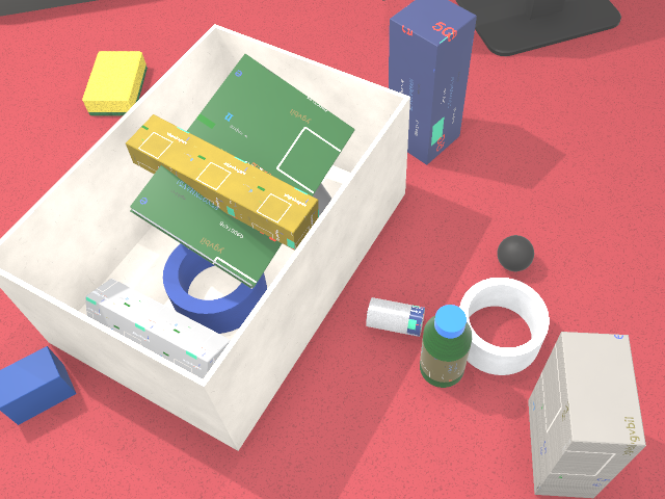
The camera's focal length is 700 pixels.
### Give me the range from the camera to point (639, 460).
Roughly 69.8 cm

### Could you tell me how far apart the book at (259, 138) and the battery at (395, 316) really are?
Roughly 24.4 cm

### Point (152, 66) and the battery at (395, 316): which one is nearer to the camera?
The battery at (395, 316)

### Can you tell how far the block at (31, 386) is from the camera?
Roughly 73.0 cm

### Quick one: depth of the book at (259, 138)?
Roughly 76.8 cm

